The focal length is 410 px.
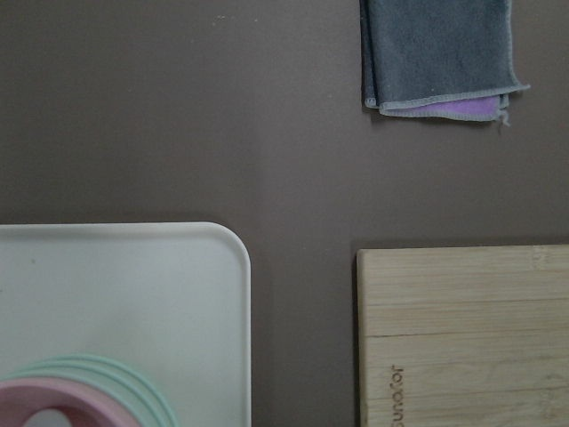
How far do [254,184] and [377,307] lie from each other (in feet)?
0.432

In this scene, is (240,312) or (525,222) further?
(525,222)

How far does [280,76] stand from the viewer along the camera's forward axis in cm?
33.1

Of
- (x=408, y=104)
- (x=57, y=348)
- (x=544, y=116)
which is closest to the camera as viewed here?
(x=57, y=348)

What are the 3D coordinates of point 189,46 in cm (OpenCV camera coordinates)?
(-7.6, -13.1, 32.6)

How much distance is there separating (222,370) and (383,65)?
0.266 meters

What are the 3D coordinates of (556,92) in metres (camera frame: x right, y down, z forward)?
(0.235, -0.104, 0.356)

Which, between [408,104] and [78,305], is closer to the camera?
[78,305]

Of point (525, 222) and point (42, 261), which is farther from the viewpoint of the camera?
point (525, 222)

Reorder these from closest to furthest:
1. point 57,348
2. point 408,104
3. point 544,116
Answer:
point 57,348 < point 408,104 < point 544,116

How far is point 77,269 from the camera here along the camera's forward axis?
0.986 feet

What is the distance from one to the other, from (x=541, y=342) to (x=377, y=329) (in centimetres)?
13.1

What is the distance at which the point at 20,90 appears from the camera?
12.17 inches

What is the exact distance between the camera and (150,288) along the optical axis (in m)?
0.305

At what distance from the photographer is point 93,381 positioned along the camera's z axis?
26.0 centimetres

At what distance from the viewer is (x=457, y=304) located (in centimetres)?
31.2

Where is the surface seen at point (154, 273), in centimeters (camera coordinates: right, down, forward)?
(-9.8, 4.6, 30.6)

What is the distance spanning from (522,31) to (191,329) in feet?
1.224

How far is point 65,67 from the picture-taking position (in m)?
0.314

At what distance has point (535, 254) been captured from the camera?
12.70 inches

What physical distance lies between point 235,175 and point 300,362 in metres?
0.152

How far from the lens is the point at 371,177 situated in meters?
0.332
